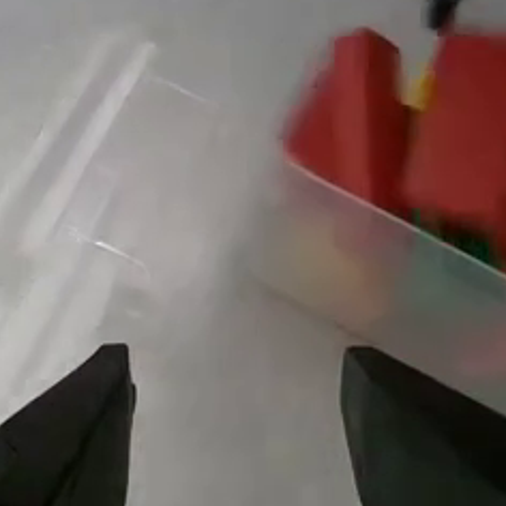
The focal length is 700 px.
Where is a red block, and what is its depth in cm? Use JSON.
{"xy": [462, 176], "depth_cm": 21.0}
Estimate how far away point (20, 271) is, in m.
0.248
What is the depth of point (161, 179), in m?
0.284
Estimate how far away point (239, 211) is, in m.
0.283
